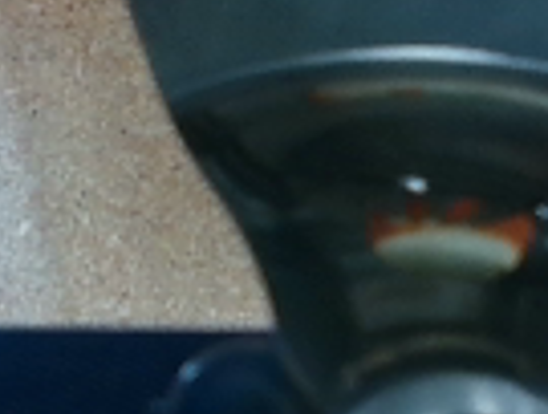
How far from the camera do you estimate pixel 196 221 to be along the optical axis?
25.7 centimetres

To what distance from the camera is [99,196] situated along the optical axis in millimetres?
256

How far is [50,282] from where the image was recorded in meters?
0.258

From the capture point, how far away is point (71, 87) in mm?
253

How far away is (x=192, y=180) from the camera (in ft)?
0.839

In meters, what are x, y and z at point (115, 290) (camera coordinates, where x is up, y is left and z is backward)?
(-0.017, 0.033, -0.258)

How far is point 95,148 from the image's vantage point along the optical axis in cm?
25.5

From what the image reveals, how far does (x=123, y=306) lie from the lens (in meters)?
0.258

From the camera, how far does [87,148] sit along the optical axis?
255mm

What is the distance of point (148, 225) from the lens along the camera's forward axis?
0.842ft

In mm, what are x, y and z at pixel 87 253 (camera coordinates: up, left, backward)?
(-10, 39, -257)
